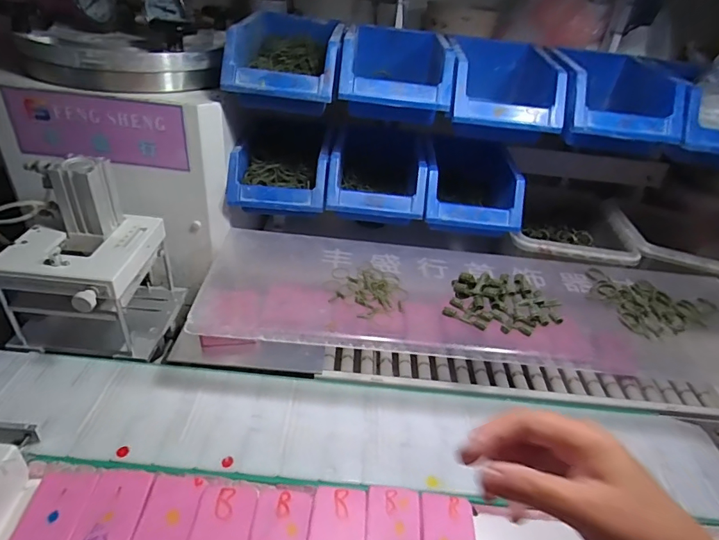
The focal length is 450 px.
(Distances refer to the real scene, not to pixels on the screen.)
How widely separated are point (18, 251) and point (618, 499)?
563 millimetres

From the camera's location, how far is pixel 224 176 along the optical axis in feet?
1.862

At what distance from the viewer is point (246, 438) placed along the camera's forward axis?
0.438 m

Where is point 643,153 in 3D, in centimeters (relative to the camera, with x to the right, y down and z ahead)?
(42.2, -17.3, 66.8)

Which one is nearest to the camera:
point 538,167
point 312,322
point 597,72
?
point 312,322

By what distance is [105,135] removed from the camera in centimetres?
51.7

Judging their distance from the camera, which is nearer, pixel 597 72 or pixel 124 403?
pixel 124 403

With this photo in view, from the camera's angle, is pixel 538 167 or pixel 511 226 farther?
pixel 538 167

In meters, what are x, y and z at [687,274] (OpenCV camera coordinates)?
(0.441, 0.006, 0.605)

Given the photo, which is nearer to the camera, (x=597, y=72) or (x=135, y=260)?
(x=135, y=260)

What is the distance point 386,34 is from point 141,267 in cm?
44.1

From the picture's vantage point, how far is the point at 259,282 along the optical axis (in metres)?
0.483

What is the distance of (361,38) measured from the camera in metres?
0.619

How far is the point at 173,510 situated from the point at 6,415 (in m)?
0.202

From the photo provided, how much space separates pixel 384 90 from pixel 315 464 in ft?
1.288

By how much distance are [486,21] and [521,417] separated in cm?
65.6

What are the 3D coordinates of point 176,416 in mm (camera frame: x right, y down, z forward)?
(-183, 147, 450)

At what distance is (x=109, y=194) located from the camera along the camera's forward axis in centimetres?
50.5

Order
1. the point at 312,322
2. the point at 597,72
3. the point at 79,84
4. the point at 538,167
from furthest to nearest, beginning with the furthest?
1. the point at 538,167
2. the point at 597,72
3. the point at 79,84
4. the point at 312,322

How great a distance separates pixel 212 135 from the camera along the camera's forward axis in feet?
1.726

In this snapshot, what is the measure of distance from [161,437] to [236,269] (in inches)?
7.14

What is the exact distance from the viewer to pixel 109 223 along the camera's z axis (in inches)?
20.13

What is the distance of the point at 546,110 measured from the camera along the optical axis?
0.504 m
